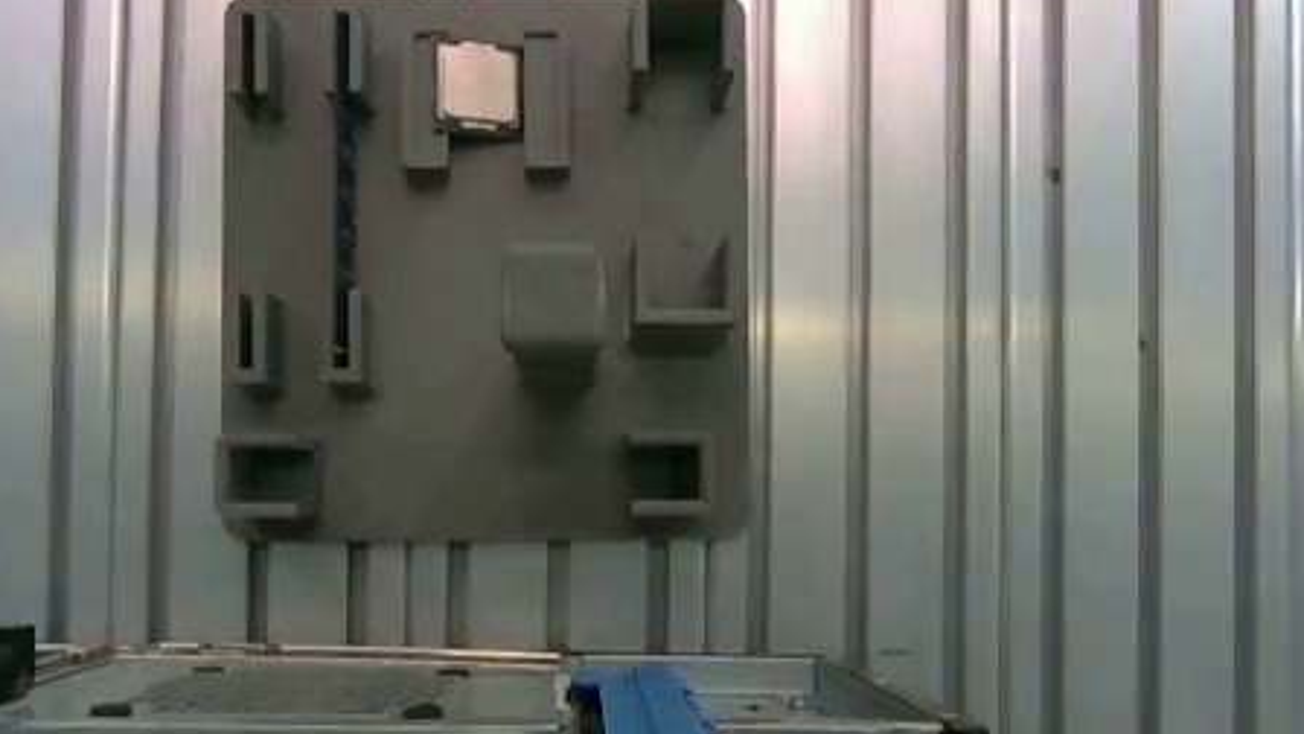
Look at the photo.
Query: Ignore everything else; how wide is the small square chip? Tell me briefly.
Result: To fit around the small square chip, the fingers should spread 1.2 in.
